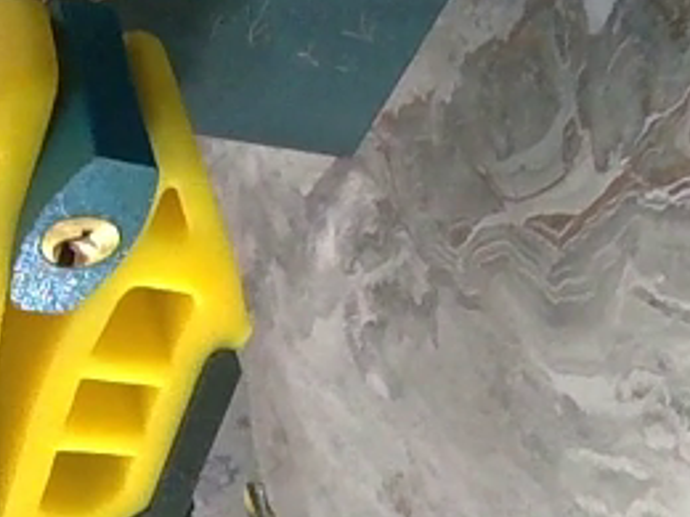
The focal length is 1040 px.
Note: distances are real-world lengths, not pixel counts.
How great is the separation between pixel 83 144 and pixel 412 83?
0.602ft

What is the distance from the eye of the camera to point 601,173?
185 millimetres

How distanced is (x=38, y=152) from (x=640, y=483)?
0.423 ft

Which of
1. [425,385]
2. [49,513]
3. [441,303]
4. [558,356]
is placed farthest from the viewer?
[425,385]

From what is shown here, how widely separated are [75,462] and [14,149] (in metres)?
0.046

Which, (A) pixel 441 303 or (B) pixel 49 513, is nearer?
(B) pixel 49 513

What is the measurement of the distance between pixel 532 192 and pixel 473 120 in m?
0.031

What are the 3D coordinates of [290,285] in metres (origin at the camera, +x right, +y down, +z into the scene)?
(-0.025, 0.012, 0.467)

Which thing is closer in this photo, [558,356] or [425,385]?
[558,356]

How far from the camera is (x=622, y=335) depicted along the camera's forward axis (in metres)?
0.186

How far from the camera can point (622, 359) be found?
18.7 centimetres

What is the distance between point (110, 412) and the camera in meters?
0.125

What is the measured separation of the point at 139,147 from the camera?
10.3 cm

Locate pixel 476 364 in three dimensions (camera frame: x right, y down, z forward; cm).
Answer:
(3.3, 2.7, 25.9)

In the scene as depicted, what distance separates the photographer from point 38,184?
10.3 cm

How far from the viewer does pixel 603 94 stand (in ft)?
0.592

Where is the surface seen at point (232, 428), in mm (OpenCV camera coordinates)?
(-81, 122, 737)

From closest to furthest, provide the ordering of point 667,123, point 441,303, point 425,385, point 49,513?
point 49,513 → point 667,123 → point 441,303 → point 425,385

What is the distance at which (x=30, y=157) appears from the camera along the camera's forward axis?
10.3 cm

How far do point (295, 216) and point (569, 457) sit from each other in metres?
0.236

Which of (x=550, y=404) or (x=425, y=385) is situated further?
(x=425, y=385)

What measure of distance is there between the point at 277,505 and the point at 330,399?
0.661 feet

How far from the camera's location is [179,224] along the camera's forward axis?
11.6 centimetres
